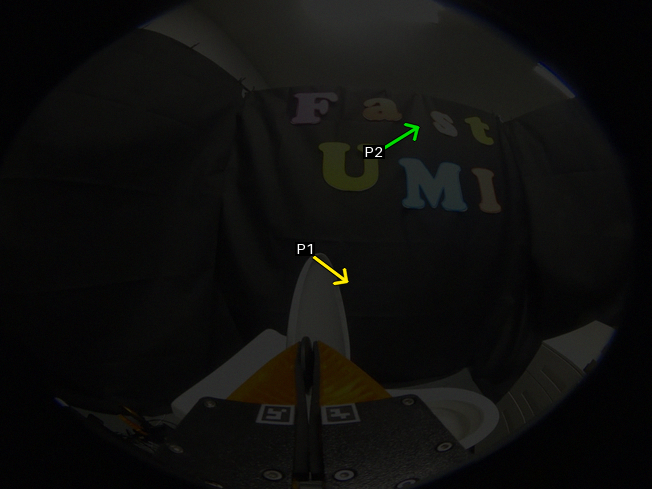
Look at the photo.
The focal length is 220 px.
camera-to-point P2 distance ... 1072 mm
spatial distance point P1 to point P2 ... 1098 mm
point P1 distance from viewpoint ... 1011 mm
